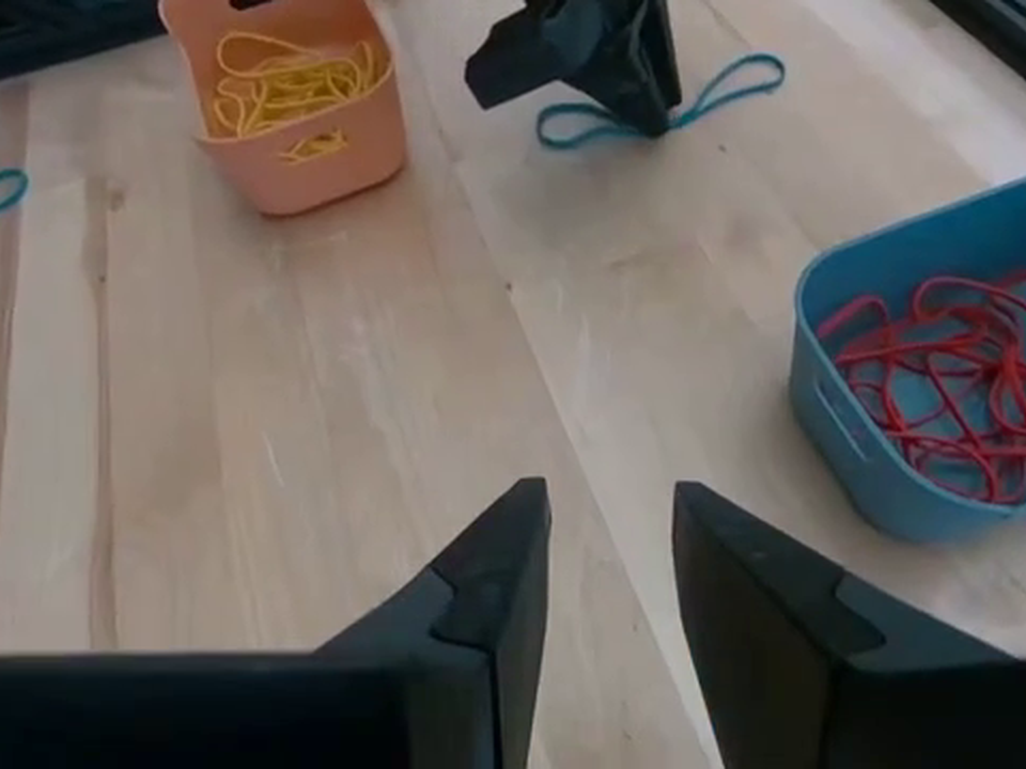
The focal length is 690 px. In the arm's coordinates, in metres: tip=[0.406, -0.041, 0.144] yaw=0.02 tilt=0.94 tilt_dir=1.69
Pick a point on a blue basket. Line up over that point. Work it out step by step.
Blue basket: at (1016, 385)
Spot straight below the gripper: (637, 683)
Gap right in the picture ≈ 0.151 m
Gap up in the picture ≈ 0.101 m
Picture right, in the arm's axes = (cos(yaw), sin(yaw)) = (cos(0.02), sin(0.02)) = (1.000, 0.020)
Picture up, in the arm's axes = (-sin(yaw), cos(yaw)) = (-0.020, 1.000)
Move = gap right × picture right + gap up × picture up = 0.151 × (1.000, 0.020) + 0.101 × (-0.020, 1.000) = (0.149, 0.104) m
Goal = tip + move = (0.406, -0.041) + (0.149, 0.104) = (0.555, 0.063) m
Distance to move = √(0.149² + 0.104²) = 0.182 m
Lined up to begin with (within 0.02 m)? 0.182 ≥ 0.02, so no
